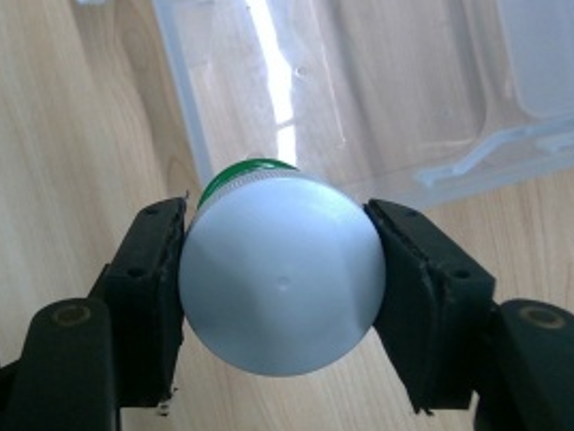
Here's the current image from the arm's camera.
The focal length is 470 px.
1. Looking at the white-capped bottle at 275,277, how wide is it (centimetres)?
about 4.0 cm
